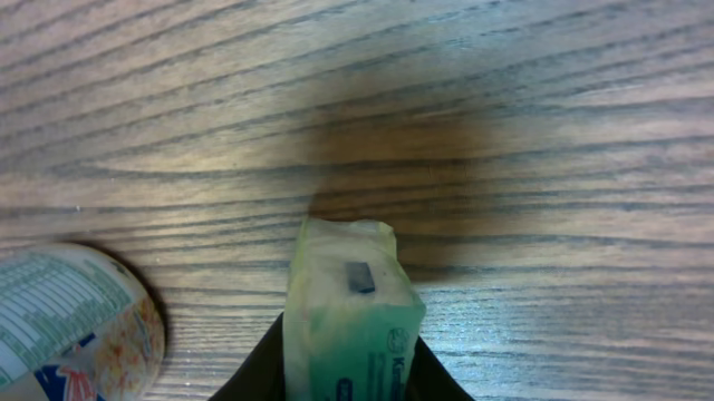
(1) I'm checking: the spot at (x=135, y=116) further than 21 centimetres from the camera? Return a boolean.
Solution: false
(2) I'm checking: the spot at (x=411, y=129) further than 19 centimetres from the camera? Return a boolean.
Solution: false
(3) I'm checking: the spot at (x=39, y=165) further than 6 centimetres from the camera? Return a boolean.
Solution: true
(4) I'm checking: the spot at (x=413, y=60) further than 20 centimetres from the camera? Return a boolean.
Solution: false
(5) I'm checking: the spot at (x=347, y=79) further than 4.1 centimetres from the camera? Return a boolean.
Solution: true
(6) I'm checking: the spot at (x=80, y=276) further than 7.2 centimetres from the camera? Return a boolean.
Solution: true
(7) How far into the scene is the spot at (x=89, y=283), counting from the camera? No need to be exact. Say it as you would aloud.
Solution: eleven centimetres
